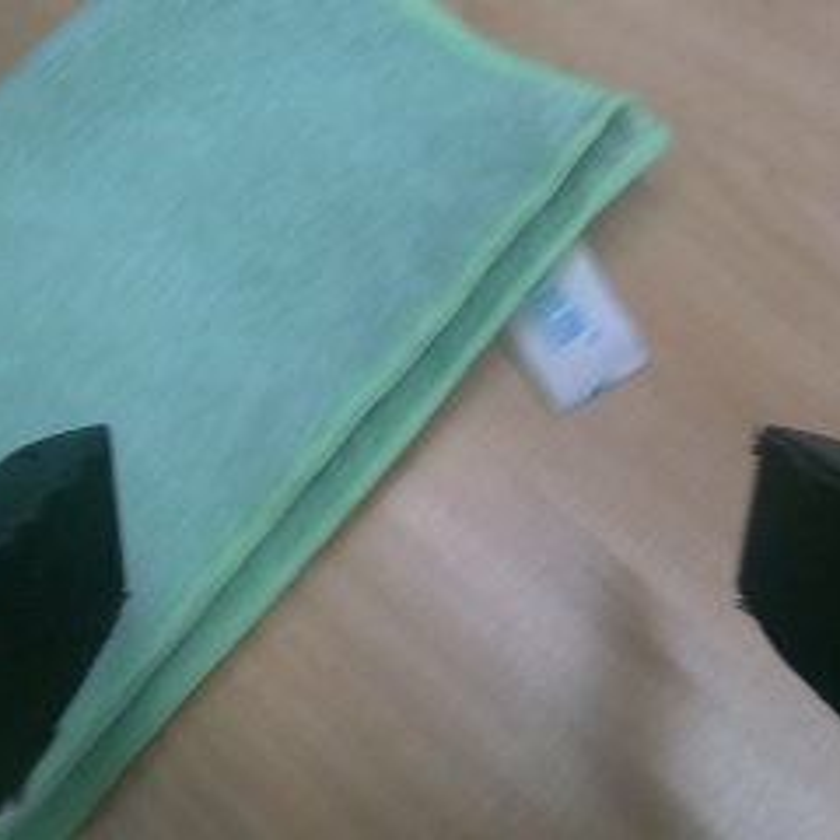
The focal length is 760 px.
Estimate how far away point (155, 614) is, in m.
0.122
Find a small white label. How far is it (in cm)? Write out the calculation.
Pixel: (572, 330)
Endpoints: (543, 287), (605, 389)
Size in the image = sqrt((605 - 543)**2 + (389 - 287)**2) = 119 px
True size ~ 2.3 cm
Depth = focal length * true size / size in the image = 760 * 2.3 / 119 = 14.7 cm
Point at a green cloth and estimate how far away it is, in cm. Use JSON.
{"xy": [211, 246], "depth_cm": 15.0}
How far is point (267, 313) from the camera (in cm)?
14.4
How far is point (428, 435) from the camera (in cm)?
14.0
